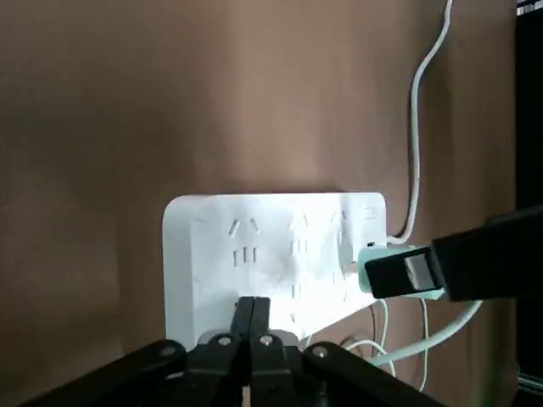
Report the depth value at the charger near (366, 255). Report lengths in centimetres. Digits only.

22

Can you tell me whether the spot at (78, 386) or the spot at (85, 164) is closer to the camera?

spot at (78, 386)

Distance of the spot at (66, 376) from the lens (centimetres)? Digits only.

13

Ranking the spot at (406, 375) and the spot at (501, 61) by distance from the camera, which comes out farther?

spot at (501, 61)

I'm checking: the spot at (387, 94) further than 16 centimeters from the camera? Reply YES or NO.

YES

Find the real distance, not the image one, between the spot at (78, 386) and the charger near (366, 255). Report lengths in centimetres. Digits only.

18

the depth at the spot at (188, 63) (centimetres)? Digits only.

17

